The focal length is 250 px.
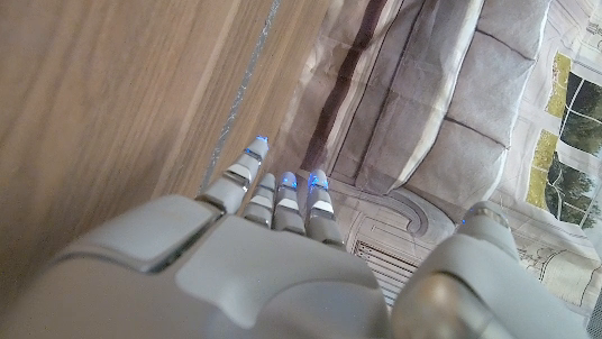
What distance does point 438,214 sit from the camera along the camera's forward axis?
533 millimetres

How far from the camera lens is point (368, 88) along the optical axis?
0.526 m

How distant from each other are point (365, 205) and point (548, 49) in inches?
20.06

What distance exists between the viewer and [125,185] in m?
0.190

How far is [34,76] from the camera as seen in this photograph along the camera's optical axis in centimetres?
11.6

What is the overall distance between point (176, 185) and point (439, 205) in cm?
49.6

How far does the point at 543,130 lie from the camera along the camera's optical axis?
49.5 centimetres

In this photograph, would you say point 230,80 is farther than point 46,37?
Yes

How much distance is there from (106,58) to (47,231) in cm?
9.3

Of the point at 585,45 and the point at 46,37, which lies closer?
the point at 46,37

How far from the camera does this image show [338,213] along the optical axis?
563 mm

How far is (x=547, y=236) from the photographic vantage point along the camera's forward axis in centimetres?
49.6

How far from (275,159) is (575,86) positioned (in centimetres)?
73.2

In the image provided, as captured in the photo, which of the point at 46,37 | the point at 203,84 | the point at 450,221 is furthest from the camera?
the point at 450,221

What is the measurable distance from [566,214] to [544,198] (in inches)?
4.61

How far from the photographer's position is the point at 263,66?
13.55 inches

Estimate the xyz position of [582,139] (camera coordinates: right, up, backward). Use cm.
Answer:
(67.1, 6.5, -55.2)

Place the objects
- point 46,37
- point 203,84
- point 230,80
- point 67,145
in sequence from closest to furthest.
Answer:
point 46,37, point 67,145, point 203,84, point 230,80

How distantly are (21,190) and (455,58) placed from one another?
619 millimetres

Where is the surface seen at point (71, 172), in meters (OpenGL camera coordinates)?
(-0.125, -0.002, -0.148)

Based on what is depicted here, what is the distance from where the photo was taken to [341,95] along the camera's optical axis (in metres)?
0.538

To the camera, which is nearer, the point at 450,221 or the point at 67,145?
the point at 67,145

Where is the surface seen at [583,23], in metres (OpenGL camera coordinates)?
(0.664, 0.318, -0.548)
